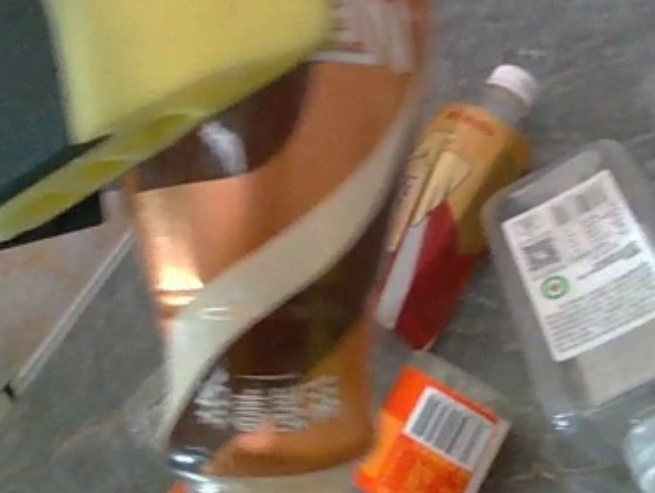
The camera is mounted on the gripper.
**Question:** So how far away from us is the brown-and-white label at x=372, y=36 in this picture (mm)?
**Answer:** Around 123 mm

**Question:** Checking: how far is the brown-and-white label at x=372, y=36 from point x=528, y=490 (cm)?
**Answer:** Around 31.1 cm

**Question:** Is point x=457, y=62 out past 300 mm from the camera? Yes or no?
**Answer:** Yes

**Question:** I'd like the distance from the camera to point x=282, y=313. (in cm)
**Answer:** Around 12.7 cm

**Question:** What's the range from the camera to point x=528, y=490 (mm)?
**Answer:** Around 382 mm

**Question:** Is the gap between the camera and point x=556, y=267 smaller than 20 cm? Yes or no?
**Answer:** No

